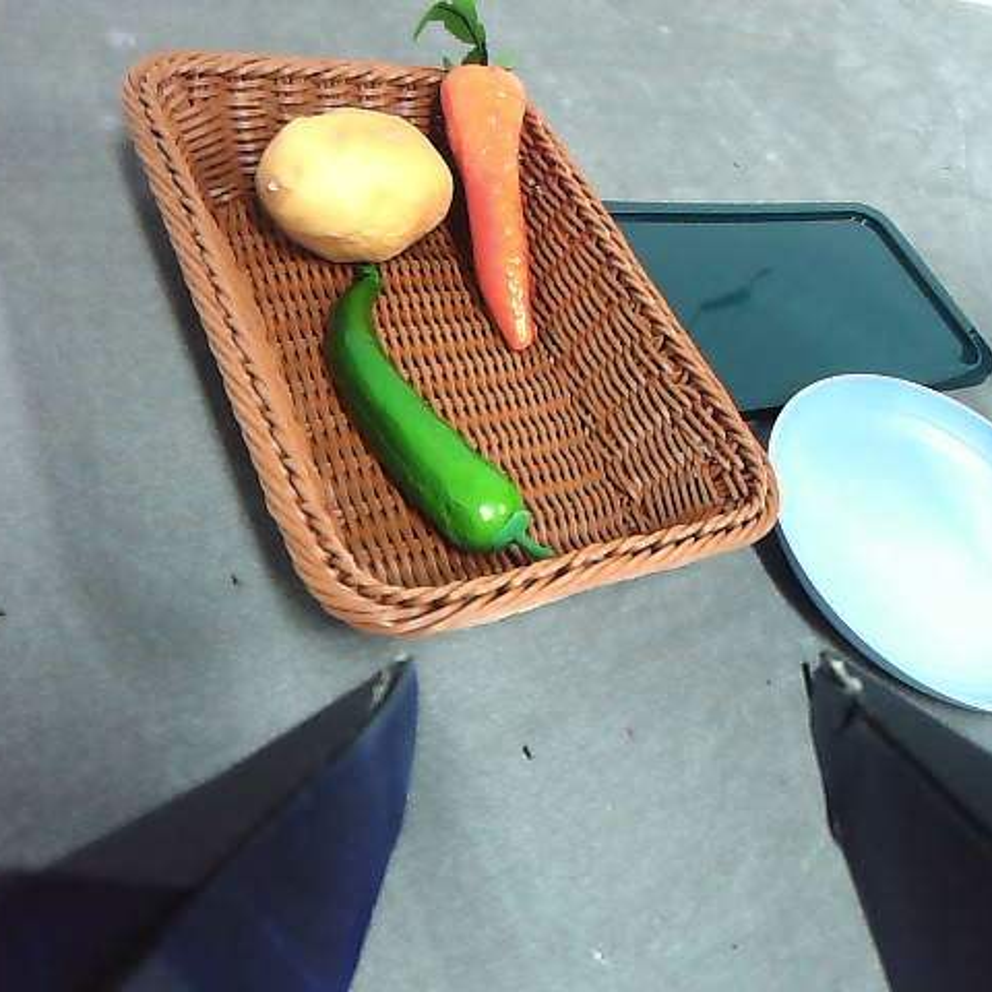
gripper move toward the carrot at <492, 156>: 6 cm left / 7 cm up / 35 cm forward
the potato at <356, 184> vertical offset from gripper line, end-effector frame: 6 cm up
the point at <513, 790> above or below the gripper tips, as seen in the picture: below
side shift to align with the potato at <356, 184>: 11 cm left
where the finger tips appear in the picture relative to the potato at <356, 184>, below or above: below
